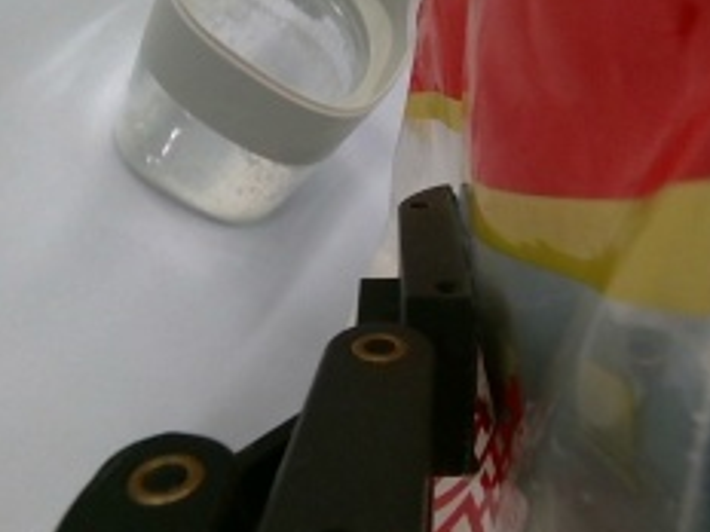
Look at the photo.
**Question:** distance from camera to pixel (200, 53) in cm? Roughly is fine.
**Answer:** about 18 cm

**Question:** the depth at pixel (56, 212) in cm? Roughly is fine.
**Answer:** about 25 cm

**Question:** Tell me how far it is between pixel (200, 53) and pixel (240, 166). Use cm. Roughly is fine.
**Answer:** about 5 cm

**Question:** How far does the camera sit from pixel (68, 438) in cm? Roughly is fine.
**Answer:** about 23 cm

